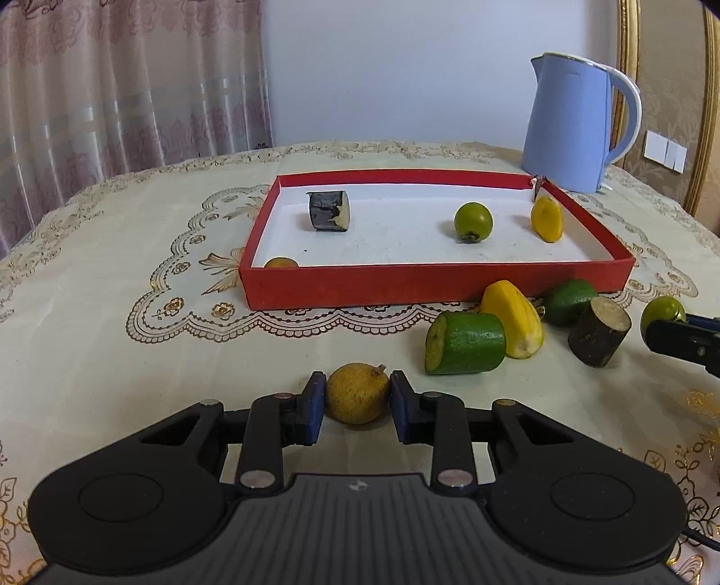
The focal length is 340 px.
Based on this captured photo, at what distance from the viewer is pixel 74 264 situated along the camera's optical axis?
27.9 cm

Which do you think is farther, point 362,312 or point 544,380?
point 362,312

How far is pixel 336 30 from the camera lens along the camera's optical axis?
0.922 m

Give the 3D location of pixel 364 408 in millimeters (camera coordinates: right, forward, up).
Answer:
(3, 142, -48)

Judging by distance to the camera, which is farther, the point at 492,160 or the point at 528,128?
the point at 492,160

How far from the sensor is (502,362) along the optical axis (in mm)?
185

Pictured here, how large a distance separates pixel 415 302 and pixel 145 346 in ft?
0.610

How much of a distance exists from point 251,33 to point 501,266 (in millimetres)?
1346

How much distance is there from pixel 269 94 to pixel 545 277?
1318 mm

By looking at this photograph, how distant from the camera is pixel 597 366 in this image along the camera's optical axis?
17.7cm

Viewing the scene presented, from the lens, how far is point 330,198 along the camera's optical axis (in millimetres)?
283

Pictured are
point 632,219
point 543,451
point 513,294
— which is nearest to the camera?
point 543,451

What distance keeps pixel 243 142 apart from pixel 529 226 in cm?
120.3

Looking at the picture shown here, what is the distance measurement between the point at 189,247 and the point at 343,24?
3.649 feet

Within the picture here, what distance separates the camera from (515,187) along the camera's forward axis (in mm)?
367

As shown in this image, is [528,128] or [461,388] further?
[528,128]

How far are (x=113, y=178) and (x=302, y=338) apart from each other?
64.4 centimetres

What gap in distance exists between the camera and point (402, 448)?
143 mm

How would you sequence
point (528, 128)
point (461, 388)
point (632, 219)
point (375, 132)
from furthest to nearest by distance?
point (375, 132) → point (528, 128) → point (632, 219) → point (461, 388)

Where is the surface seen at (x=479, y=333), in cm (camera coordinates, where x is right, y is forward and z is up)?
(6.3, 16.6, -1.8)

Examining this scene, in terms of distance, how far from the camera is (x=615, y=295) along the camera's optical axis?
236 millimetres

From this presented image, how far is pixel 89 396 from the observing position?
15.5cm

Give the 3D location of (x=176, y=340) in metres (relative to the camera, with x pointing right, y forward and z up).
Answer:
(-0.120, 0.199, -0.028)
